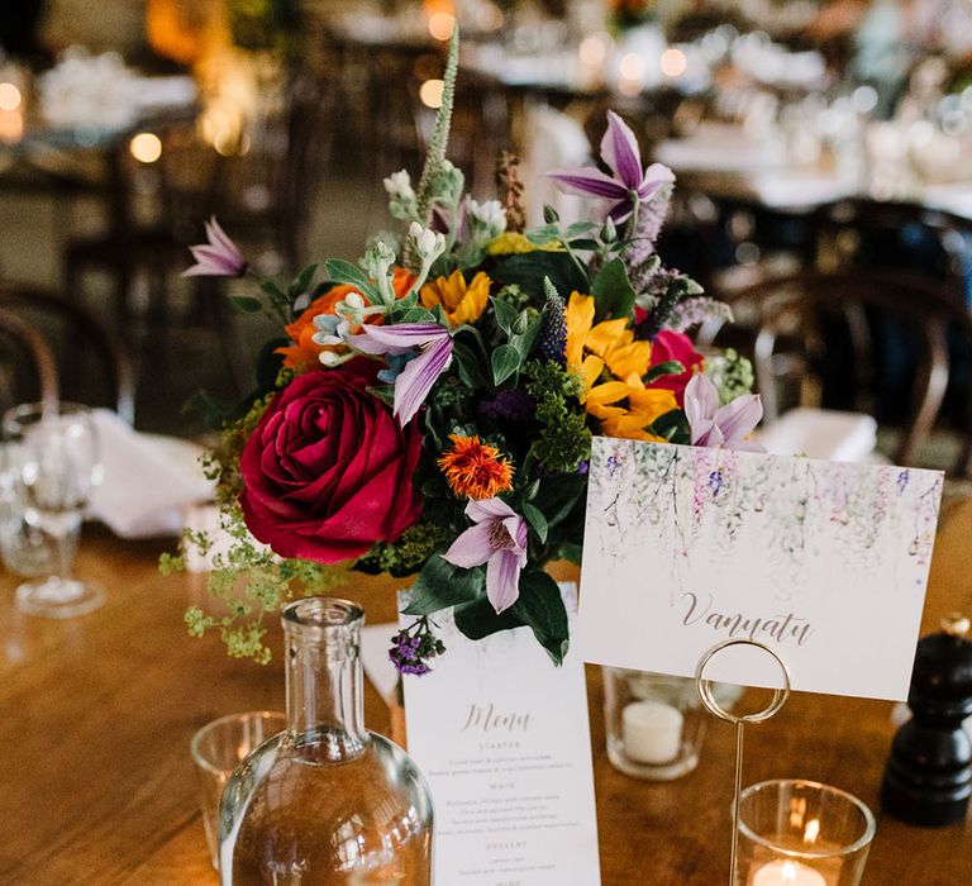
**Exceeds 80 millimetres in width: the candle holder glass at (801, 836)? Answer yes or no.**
no

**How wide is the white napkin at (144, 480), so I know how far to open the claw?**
102 millimetres, roughly.

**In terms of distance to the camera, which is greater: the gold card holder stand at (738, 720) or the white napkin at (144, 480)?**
The white napkin, I'd say.

